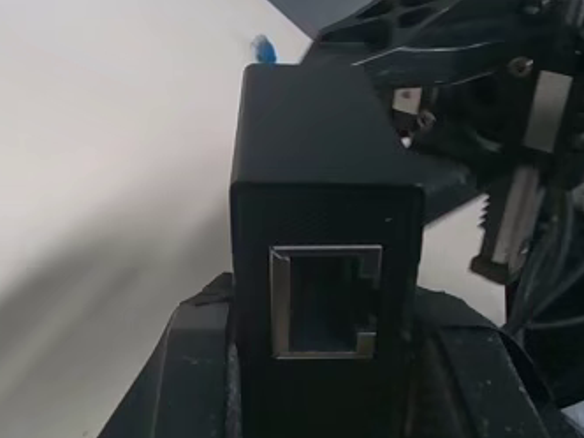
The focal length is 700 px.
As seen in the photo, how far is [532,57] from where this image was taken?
0.155 meters

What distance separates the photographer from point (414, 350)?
8.0 cm

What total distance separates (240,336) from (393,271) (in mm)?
18

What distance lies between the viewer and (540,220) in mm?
178

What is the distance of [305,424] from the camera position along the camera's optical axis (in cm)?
8.1

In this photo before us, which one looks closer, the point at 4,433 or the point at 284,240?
the point at 284,240

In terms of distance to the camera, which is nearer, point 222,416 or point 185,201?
point 222,416

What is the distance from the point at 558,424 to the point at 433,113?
10.8cm

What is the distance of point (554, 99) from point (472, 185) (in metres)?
0.026

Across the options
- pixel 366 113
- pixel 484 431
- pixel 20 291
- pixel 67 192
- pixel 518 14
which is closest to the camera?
pixel 484 431

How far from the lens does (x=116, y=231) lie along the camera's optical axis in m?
0.264

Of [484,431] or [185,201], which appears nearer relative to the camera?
[484,431]

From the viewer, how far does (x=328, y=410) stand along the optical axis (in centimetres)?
8.0

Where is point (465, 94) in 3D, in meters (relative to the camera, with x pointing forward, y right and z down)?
(0.161, 0.039, -0.028)

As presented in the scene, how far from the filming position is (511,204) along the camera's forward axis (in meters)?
0.173

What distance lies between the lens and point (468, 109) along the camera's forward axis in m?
0.162

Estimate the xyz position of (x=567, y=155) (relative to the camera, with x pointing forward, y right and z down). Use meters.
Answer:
(0.158, 0.061, -0.014)

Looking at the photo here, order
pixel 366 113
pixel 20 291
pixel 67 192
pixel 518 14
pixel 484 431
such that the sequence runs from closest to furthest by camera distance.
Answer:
pixel 484 431
pixel 366 113
pixel 518 14
pixel 20 291
pixel 67 192

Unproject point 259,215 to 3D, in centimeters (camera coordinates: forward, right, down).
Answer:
(7.4, -0.4, 0.0)

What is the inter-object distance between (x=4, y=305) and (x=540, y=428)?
17.8 cm

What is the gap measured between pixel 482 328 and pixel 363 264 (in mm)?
15

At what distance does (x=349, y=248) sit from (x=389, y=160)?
0.037 ft

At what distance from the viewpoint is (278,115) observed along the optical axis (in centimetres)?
9.1
